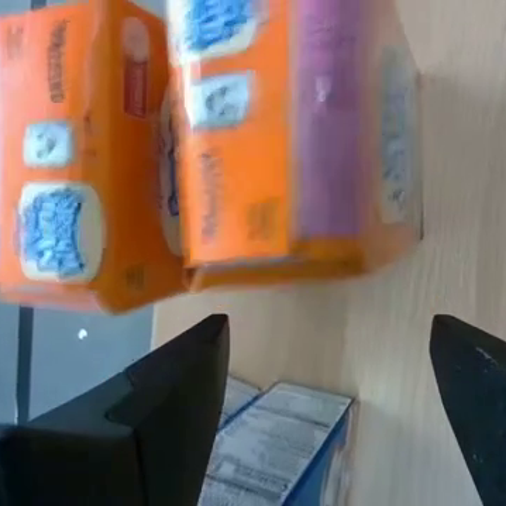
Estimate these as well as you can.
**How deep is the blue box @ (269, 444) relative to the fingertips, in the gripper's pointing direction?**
About 36 mm, forward only.

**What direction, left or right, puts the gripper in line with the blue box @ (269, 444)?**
Left, judging by the image.

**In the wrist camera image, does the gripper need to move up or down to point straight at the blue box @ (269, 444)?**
Down, in its own frame.

